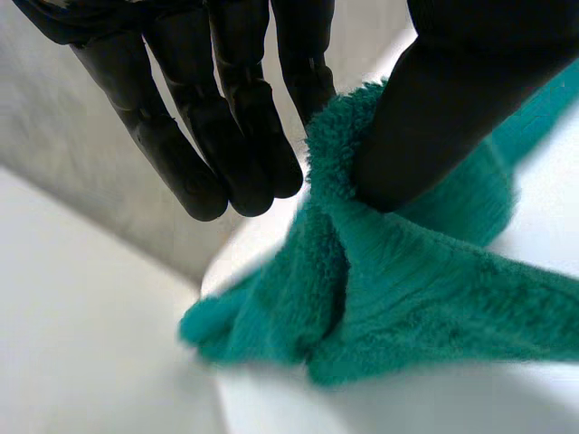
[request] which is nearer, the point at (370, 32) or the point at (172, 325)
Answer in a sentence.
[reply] The point at (370, 32) and the point at (172, 325) differ in depth, and the closer of them is the point at (172, 325).
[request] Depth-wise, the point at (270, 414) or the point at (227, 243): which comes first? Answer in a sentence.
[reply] When the point at (270, 414) and the point at (227, 243) are compared by distance to the camera, the closer is the point at (270, 414).
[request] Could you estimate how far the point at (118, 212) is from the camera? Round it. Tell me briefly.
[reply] The depth of the point at (118, 212) is 49 centimeters.
